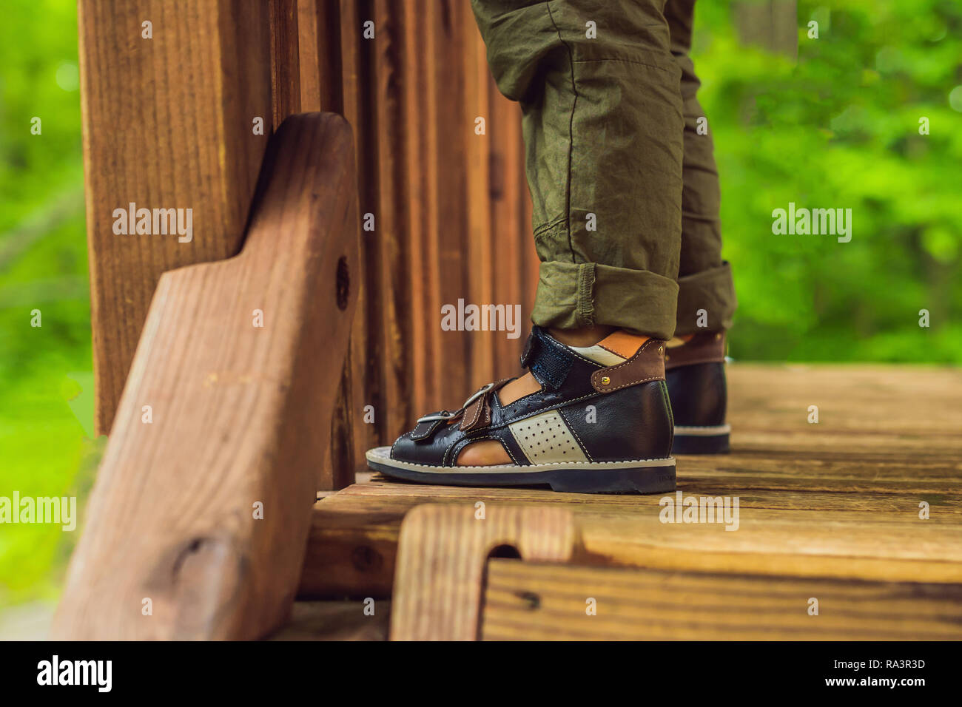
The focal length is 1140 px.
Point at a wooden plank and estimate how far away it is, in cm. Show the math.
Pixel: (228, 418)
Edge pixels: (147, 637), (336, 117)
Apparent size = √((336 − 147)² + (637 − 117)²) = 553 px
True size ≈ 22.6 cm
Depth = focal length × true size / apparent size = 1140 × 22.6 / 553 = 46.6 cm
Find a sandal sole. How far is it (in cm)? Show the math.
Pixel: (539, 475)
Edge pixels: (368, 464), (674, 481)
Apparent size = √((674 − 368)² + (481 − 464)²) = 306 px
True size ≈ 16.8 cm
Depth = focal length × true size / apparent size = 1140 × 16.8 / 306 = 62.6 cm
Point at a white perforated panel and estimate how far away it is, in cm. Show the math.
Pixel: (547, 438)
Edge pixels: (510, 424), (587, 458)
Apparent size = √((587 − 510)² + (458 − 424)²) = 84 px
True size ≈ 4.6 cm
Depth = focal length × true size / apparent size = 1140 × 4.6 / 84 = 62.4 cm
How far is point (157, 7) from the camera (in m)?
0.50
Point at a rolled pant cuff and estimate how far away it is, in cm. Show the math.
Pixel: (604, 297)
Edge pixels: (539, 291), (673, 305)
Apparent size = √((673 − 539)² + (305 − 291)²) = 135 px
True size ≈ 7.0 cm
Depth = focal length × true size / apparent size = 1140 × 7.0 / 135 = 59.1 cm
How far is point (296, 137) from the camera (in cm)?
53.5
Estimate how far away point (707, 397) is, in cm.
78.7
